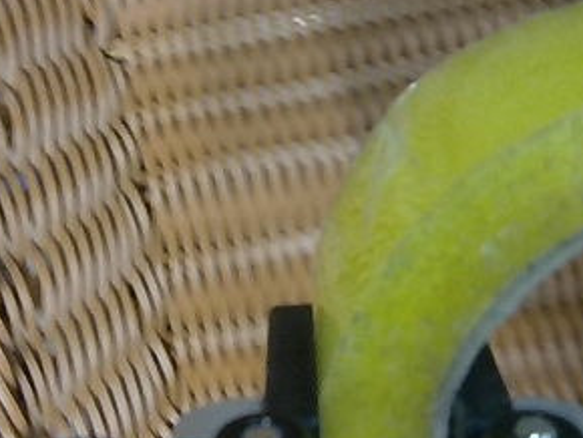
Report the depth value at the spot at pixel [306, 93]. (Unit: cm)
26.5 cm
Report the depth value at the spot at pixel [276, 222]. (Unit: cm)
27.6 cm
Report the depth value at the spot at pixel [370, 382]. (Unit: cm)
12.4 cm
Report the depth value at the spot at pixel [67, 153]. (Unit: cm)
25.2 cm
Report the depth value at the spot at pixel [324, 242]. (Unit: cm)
15.3 cm
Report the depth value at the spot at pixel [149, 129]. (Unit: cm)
27.2 cm
